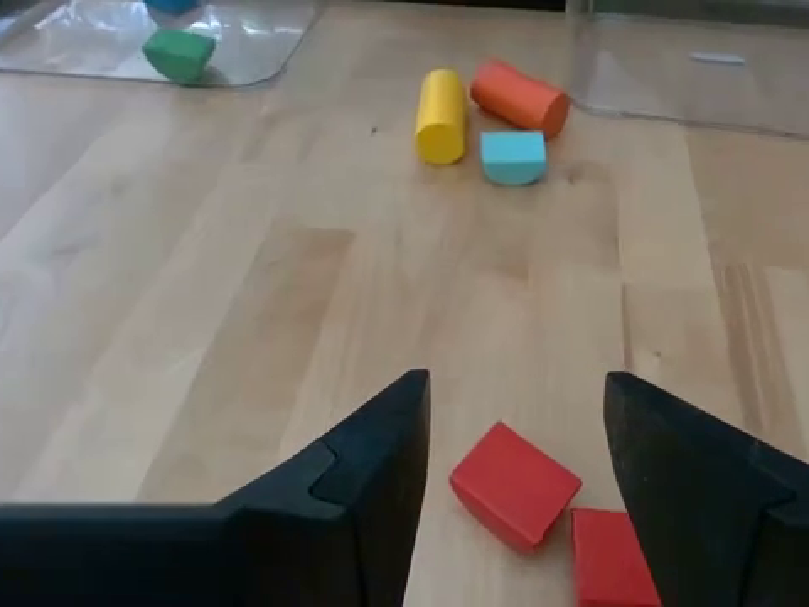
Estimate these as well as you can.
Prompt: In a depth visualization where nearer surfaces are drawn brighter, which would appear darker, the green block at x=179, y=49 or the red block at x=513, y=483?
Response: the green block

Prompt: If the gripper were directly over the green block at x=179, y=49 but should be over the red block at x=513, y=483, which way should it shift to correct the error, right or left?
Response: right

Prompt: If a torch held at the camera lights two identical objects, which ends up lit more strongly, the green block at x=179, y=49 or the red block at x=513, y=483?
Response: the red block

Prompt: After turning the image 90 degrees clockwise, is the red block at x=513, y=483 above or below the green block at x=179, y=49?
Response: below

